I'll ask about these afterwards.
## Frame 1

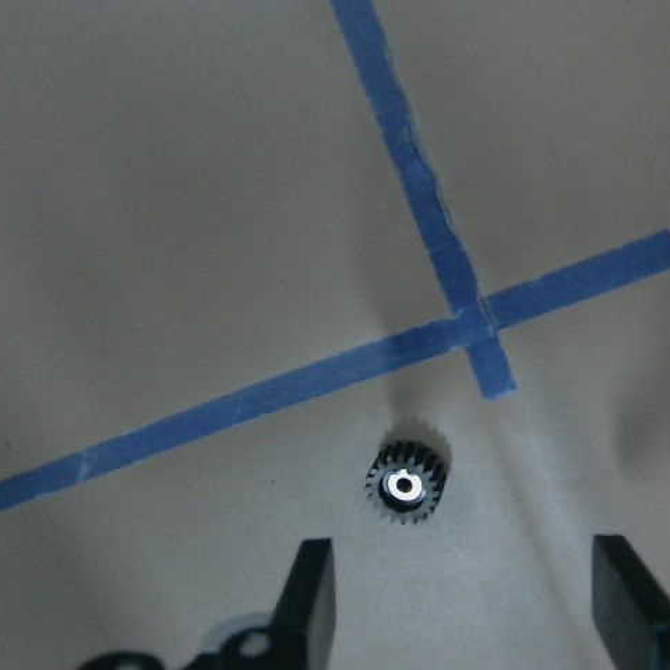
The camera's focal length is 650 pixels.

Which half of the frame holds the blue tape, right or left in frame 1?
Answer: right
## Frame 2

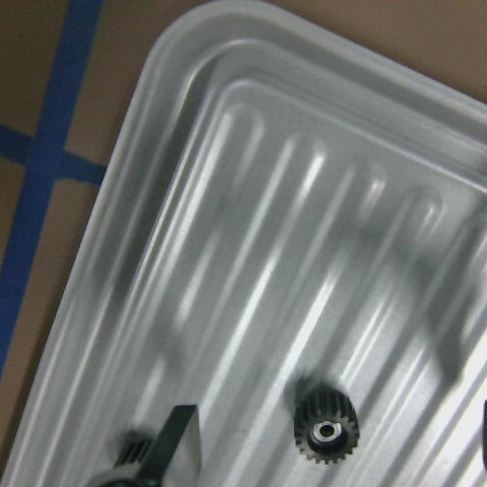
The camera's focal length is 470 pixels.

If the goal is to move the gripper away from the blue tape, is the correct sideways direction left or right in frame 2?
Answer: right
